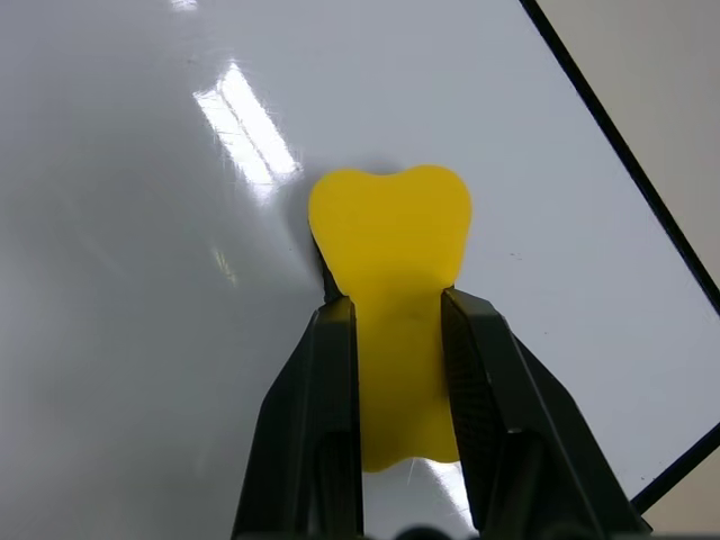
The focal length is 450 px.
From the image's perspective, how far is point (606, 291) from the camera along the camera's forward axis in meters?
0.127

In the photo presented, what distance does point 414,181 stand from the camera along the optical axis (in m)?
0.099

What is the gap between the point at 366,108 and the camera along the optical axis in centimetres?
11.7

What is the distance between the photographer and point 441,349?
0.098 metres

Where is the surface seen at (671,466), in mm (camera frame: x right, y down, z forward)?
(93, 58, 129)

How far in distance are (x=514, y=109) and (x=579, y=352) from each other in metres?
0.071

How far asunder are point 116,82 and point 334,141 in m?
0.055

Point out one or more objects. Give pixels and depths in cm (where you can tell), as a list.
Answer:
- lobed yellow eraser [390, 241]: 9.7 cm
- glossy whiteboard [136, 282]

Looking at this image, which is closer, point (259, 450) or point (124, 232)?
point (259, 450)

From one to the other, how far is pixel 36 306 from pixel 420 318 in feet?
0.289

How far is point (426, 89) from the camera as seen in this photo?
0.395 feet

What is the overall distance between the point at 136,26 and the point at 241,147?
0.128ft

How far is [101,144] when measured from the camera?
0.348 ft

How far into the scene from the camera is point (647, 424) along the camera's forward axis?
128 millimetres

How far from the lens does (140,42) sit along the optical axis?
0.108 m

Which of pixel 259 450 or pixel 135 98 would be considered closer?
pixel 259 450

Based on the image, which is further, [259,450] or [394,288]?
[394,288]

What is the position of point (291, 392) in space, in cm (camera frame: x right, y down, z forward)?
(-1.0, 1.9, 6.9)
